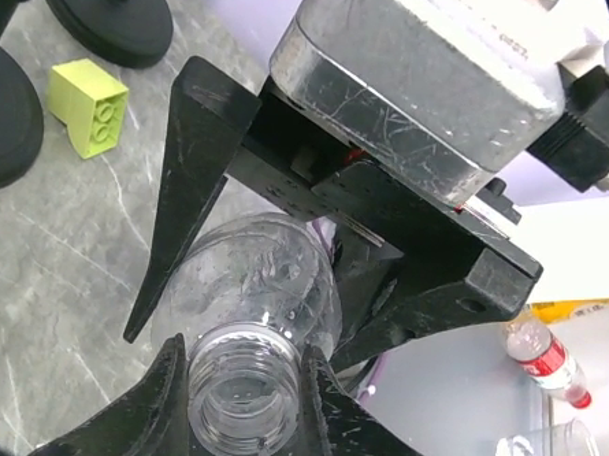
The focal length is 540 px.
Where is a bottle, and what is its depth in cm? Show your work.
Pixel: (531, 344)
Edge pixels: (532, 379), (565, 347)
Size in the image = sqrt((565 - 532)^2 + (379 - 347)^2) = 46 px
True size: about 6.2 cm
Distance = focal length * true size / size in the image = 540 * 6.2 / 46 = 72.8 cm
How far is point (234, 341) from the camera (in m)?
0.137
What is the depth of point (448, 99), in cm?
7.8
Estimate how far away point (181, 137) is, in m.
0.139
